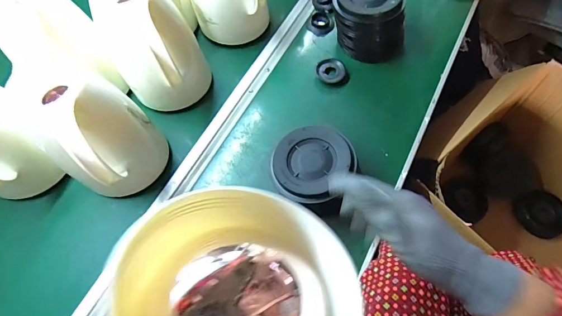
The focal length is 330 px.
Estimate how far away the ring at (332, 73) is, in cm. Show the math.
Opposite edges: (316, 72), (348, 72)
Physical size ≈ 6.6 cm
Apparent size = 348 − 316 = 32 px
Depth = focal length × physical size / apparent size = 330 × 6.6 / 32 = 68.1 cm
